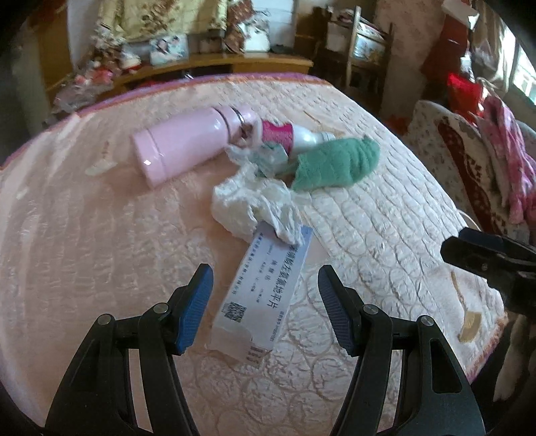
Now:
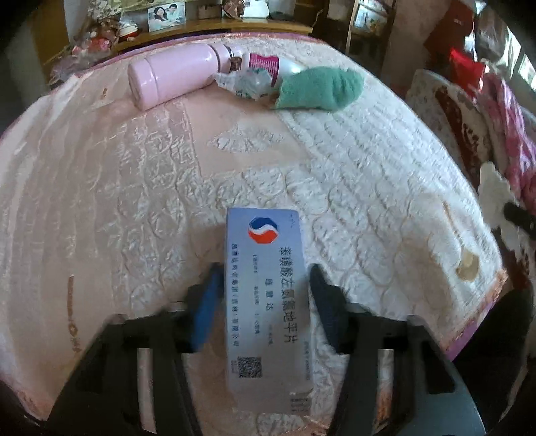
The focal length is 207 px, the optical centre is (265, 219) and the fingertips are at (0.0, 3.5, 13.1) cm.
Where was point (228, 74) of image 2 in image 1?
[241, 150]
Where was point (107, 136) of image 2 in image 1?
[114, 215]
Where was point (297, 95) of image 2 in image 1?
[314, 178]
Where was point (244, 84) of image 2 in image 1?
[258, 161]
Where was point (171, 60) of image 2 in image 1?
[176, 131]
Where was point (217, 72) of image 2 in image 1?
[228, 144]
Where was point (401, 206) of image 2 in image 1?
[412, 291]
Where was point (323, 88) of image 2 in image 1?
[341, 168]
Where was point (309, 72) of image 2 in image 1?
[325, 149]
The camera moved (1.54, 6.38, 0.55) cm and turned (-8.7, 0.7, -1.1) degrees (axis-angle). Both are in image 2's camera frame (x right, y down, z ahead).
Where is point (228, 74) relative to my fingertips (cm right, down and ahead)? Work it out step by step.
Match in image 1: (241, 150)
Lens distortion: too large to triangulate
Depth by eye ≈ 20.2 cm
Right of the camera ≈ -4.4 cm
Down from the camera ≈ -17.4 cm
Offset = (right, down, depth) - fingertips = (-4.4, -17.4, 20.2) - (0.0, 3.5, 13.1) = (-4.4, -20.9, 7.1) cm
Would closing now pinch that exact spot? no
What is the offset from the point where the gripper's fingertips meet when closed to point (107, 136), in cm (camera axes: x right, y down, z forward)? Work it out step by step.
Match in image 1: (114, 215)
Lens distortion: too large to triangulate
Depth by eye ≈ 18.2 cm
Right of the camera ≈ -19.3 cm
Down from the camera ≈ -10.1 cm
Offset = (right, down, depth) - fingertips = (-19.3, -10.1, 18.2) - (0.0, 3.5, 13.1) = (-19.3, -13.6, 5.1) cm
Would closing now pinch that exact spot? no
